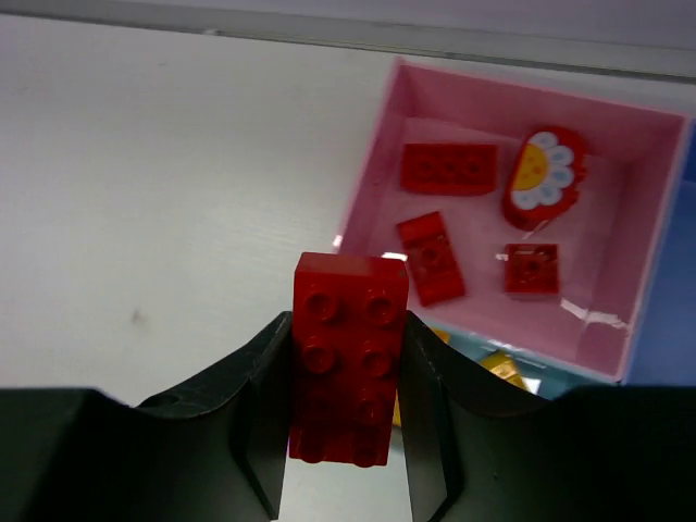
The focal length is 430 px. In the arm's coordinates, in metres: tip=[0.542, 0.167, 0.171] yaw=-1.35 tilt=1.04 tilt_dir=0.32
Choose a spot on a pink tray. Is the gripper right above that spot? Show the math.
Pink tray: pixel (607, 236)
Where the gripper would land: (344, 319)
Offset right in the image: about 0.152 m
Offset up in the image: about 0.059 m
Image right, in the arm's axes = (cos(yaw), sin(yaw)) = (cos(-1.35), sin(-1.35)) = (0.219, -0.976)
Image up, in the arm's axes = (-sin(yaw), cos(yaw)) = (0.976, 0.219)
Move = offset right * image right + offset up * image up = 0.152 * (0.219, -0.976) + 0.059 * (0.976, 0.219) = (0.091, -0.135) m
New position = tip + move = (0.542, 0.167) + (0.091, -0.135) = (0.633, 0.032) m
Length of the move = sqrt(0.091^2 + (-0.135)^2) = 0.163 m
Lined up (within 0.02 m)? 0.163 >= 0.02, so no
